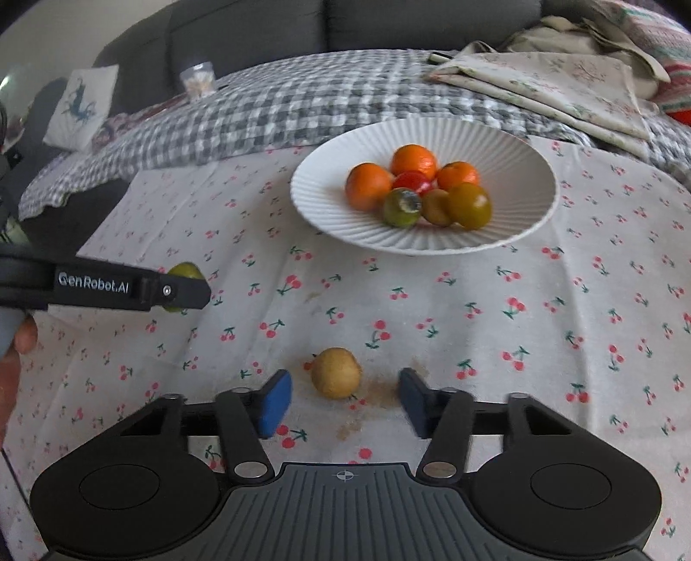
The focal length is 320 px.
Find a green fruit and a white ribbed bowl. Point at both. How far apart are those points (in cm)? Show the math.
Green fruit: pixel (401, 203), depth: about 20.1 cm
White ribbed bowl: pixel (519, 180), depth: about 22.3 cm
Offset in the image plane: about 11.1 cm
Depth offset = 22.3 - 20.1 = 2.2 cm
Total distance = sqrt(offset in the image plane^2 + depth offset^2) = sqrt(11.1^2 + 2.2^2) = 11.3 cm
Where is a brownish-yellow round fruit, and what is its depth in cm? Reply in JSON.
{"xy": [469, 205], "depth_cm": 18.7}
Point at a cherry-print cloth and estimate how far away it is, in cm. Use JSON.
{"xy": [574, 316], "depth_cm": 16.9}
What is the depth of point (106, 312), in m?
0.257
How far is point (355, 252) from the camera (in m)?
0.239
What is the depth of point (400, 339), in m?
0.187
